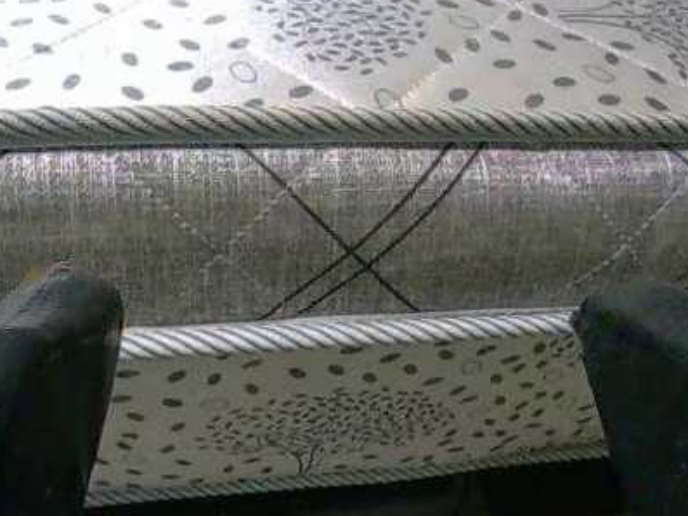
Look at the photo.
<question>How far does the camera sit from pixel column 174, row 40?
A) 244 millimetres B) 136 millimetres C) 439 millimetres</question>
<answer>A</answer>
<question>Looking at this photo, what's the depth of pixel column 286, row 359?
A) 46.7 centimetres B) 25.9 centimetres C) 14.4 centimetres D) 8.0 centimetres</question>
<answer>B</answer>
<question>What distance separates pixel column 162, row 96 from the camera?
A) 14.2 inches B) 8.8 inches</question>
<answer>B</answer>
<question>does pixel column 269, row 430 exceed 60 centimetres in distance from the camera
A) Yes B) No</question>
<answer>B</answer>
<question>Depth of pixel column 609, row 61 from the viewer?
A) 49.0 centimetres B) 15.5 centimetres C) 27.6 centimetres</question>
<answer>C</answer>
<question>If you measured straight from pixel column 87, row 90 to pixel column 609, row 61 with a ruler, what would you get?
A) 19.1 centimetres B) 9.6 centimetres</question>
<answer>A</answer>
